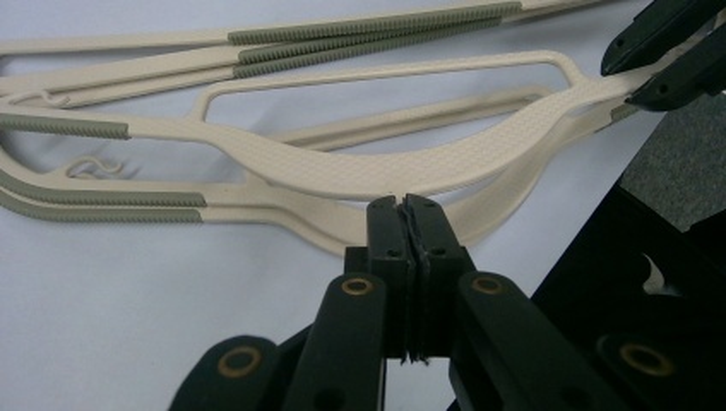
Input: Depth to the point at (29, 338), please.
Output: The distance between the lens and the point at (29, 338) is 6 inches.
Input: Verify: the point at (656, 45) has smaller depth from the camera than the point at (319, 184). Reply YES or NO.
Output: NO.
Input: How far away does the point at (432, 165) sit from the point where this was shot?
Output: The distance between the lens and the point at (432, 165) is 4 inches.
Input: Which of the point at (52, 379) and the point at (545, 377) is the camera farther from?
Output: Of the point at (52, 379) and the point at (545, 377), the more distant from the viewpoint is the point at (52, 379).
